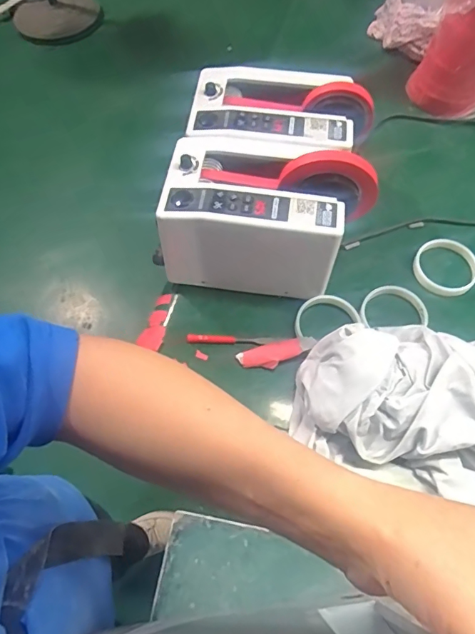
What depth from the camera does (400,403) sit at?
0.488 meters

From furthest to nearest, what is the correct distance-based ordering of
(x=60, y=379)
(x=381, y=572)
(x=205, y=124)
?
(x=205, y=124), (x=60, y=379), (x=381, y=572)

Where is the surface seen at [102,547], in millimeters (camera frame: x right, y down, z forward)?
(-132, 226, 466)

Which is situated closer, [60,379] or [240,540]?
[60,379]

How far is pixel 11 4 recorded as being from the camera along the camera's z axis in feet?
6.468

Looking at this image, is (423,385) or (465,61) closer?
(423,385)

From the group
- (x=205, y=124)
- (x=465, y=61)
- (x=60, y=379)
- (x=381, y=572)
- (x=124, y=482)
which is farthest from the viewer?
(x=124, y=482)

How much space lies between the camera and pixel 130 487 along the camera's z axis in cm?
115.0

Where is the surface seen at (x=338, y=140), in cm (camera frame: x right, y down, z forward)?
(12.5, -21.8, 55.9)

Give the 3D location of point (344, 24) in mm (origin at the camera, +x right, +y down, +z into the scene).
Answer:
(211, -575, 880)

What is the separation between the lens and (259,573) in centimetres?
48.7

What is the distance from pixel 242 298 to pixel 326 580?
33.5 centimetres

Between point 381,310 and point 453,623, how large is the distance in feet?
1.536

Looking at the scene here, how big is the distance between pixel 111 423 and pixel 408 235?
1.797 feet

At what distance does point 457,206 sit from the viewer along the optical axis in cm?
69.7

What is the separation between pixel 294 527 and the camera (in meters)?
0.210

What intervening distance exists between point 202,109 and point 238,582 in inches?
21.64

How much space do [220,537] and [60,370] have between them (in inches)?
12.51

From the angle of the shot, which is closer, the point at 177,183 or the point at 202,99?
the point at 177,183

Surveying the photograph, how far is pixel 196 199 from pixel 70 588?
387mm

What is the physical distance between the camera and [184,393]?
0.820ft

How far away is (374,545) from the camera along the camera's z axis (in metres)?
0.184

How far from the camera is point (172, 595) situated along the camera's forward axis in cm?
47.8
